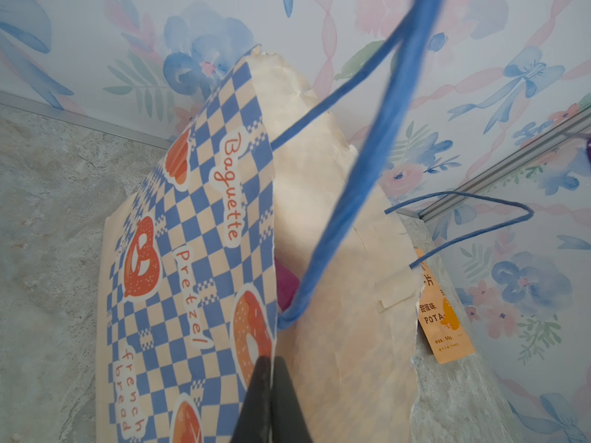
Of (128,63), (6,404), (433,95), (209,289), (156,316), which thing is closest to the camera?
(209,289)

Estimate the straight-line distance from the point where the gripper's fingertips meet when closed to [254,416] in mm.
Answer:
30

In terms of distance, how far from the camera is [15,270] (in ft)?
0.806

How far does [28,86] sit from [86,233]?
0.250 m

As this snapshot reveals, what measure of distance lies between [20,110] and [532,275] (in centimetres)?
111.0

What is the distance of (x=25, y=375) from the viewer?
21.6 cm

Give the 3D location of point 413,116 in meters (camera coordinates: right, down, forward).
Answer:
(0.254, -0.214, 0.570)

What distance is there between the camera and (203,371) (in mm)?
130

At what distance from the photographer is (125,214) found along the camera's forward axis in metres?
0.235

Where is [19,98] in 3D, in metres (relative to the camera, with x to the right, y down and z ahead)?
(-0.405, -0.169, 0.331)

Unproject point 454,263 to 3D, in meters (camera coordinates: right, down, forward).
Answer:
(0.511, 0.129, 0.852)

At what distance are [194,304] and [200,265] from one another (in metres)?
0.022

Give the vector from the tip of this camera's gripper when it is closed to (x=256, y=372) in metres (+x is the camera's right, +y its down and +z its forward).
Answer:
(-0.005, -0.004, -0.012)

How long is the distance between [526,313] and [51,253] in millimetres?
998

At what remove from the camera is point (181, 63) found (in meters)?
0.368

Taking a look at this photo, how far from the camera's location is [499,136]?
2.232 ft

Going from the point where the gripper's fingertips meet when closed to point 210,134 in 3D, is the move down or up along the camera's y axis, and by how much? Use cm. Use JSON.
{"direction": "up", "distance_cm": 10.0}

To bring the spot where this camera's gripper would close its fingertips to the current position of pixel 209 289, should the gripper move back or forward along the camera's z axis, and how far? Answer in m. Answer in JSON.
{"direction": "forward", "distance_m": 0.040}

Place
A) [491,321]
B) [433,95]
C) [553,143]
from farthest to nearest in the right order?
[491,321] > [553,143] > [433,95]

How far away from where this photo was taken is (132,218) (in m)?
0.208

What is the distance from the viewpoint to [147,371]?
16.8 cm

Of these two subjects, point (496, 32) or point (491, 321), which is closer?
point (496, 32)

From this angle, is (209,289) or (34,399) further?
(34,399)

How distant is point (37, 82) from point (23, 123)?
7.1cm

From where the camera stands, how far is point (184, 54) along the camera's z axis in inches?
14.16

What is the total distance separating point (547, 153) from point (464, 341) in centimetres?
51.5

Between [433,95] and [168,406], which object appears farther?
[433,95]
